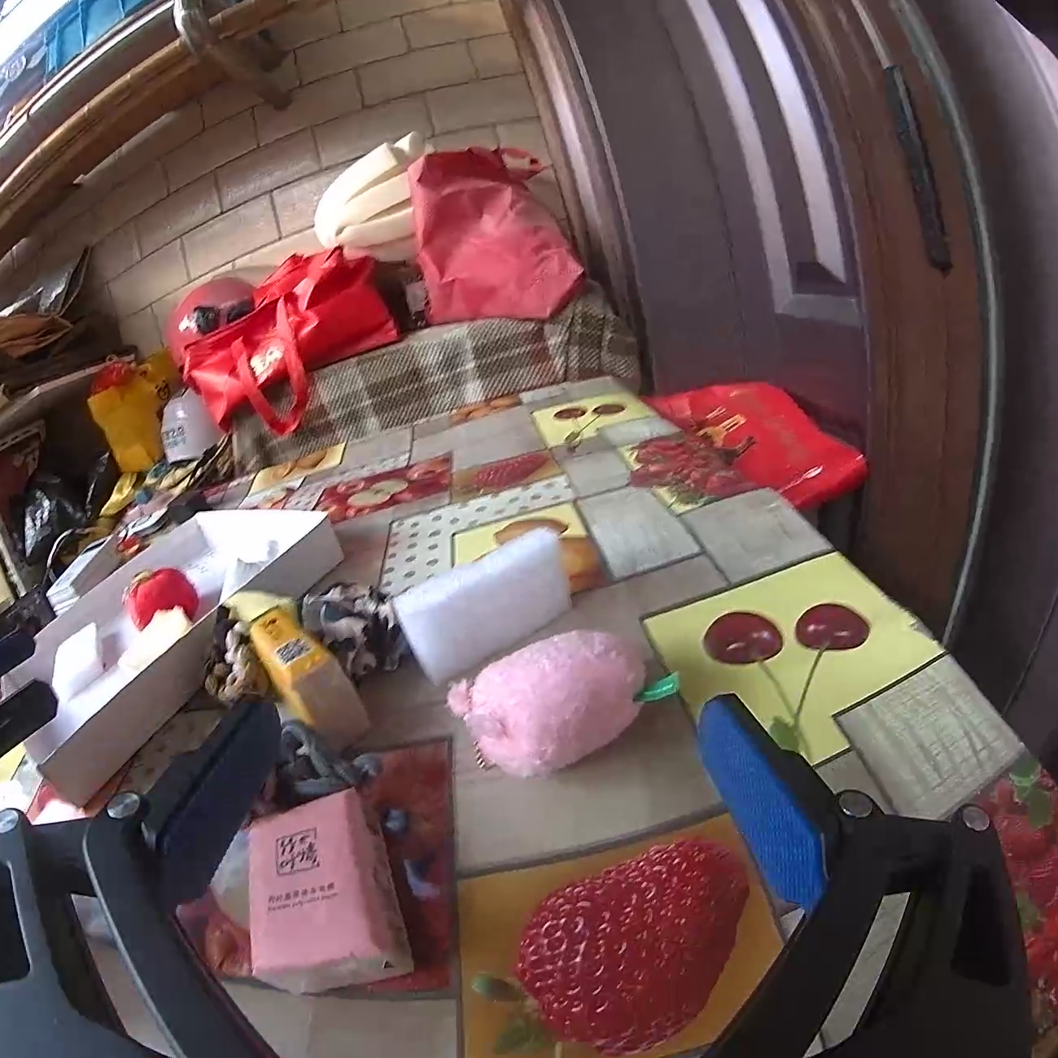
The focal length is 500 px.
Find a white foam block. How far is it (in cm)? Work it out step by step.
Location: (465, 615)
Endpoints: (409, 643), (563, 569)
Size in the image = √((563 − 409)² + (643 − 569)²) = 171 px
Actual size ≈ 8.8 cm
Depth = focal length × actual size / size in the image = 500 × 8.8 / 171 = 25.7 cm
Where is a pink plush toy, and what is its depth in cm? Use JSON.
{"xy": [551, 703], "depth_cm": 16.8}
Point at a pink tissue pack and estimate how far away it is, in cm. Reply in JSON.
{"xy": [325, 909], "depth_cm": 12.6}
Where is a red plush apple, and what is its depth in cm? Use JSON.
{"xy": [162, 589], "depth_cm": 35.0}
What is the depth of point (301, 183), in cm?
88.9
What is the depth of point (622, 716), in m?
0.174
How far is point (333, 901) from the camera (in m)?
0.129
